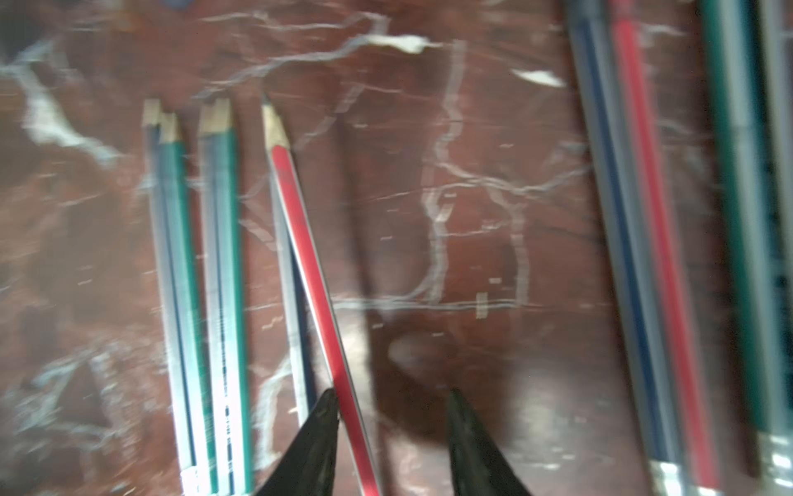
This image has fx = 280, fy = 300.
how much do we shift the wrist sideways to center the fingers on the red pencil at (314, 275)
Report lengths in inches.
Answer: left: 1.2
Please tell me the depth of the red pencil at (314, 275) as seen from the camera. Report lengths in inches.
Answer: 4.5
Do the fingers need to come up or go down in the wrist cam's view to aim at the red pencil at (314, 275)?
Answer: up
